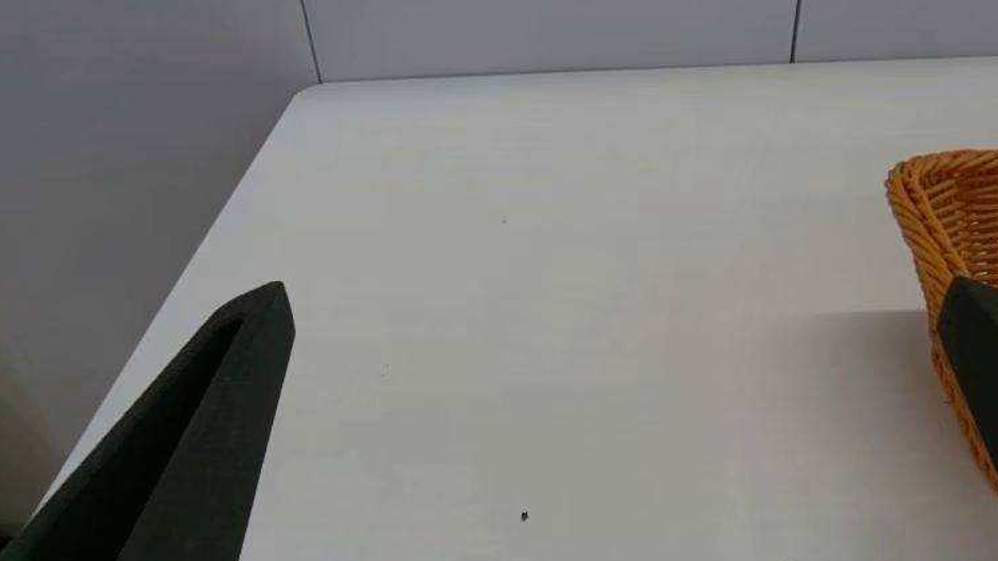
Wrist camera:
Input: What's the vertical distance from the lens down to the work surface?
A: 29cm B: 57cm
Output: A
